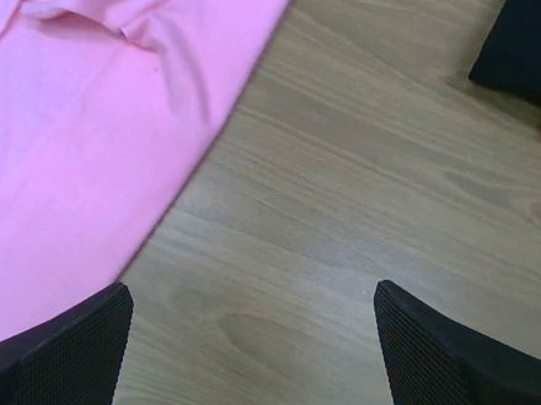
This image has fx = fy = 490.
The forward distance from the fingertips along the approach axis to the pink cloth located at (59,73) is twenty centimetres.
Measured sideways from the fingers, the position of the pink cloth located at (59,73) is thirteen centimetres to the left.
